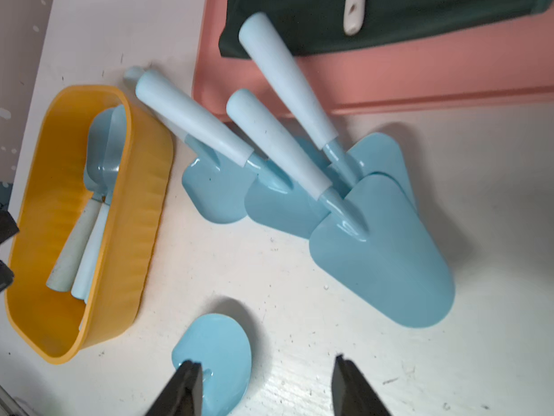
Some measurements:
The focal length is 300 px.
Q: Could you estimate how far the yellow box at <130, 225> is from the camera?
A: around 27cm
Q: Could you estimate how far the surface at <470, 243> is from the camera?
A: around 19cm
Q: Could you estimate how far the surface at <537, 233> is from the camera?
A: around 18cm
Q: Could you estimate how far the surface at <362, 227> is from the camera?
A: around 21cm
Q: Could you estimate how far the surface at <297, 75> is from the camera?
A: around 22cm
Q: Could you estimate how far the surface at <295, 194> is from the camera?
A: around 24cm
